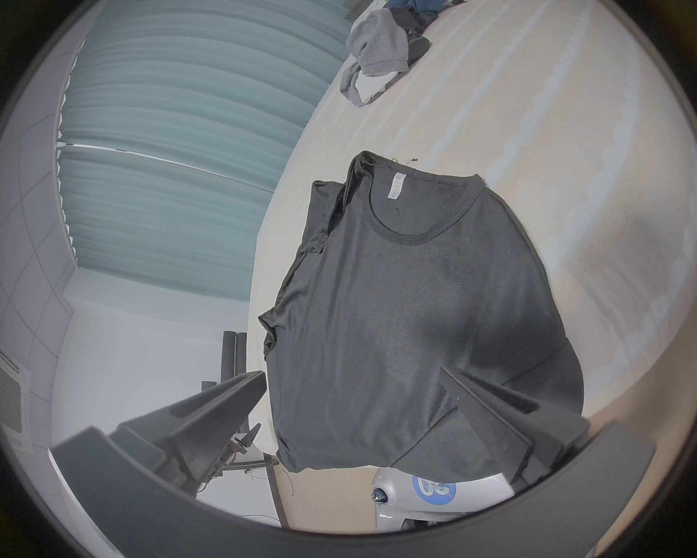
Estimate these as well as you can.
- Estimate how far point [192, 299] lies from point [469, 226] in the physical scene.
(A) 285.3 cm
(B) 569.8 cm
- (A) 285.3 cm
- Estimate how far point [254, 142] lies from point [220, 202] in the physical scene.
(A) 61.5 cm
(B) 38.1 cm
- (A) 61.5 cm
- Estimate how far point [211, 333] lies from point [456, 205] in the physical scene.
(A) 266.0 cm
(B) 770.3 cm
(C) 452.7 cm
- (A) 266.0 cm
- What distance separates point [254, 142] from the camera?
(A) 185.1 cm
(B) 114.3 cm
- (B) 114.3 cm
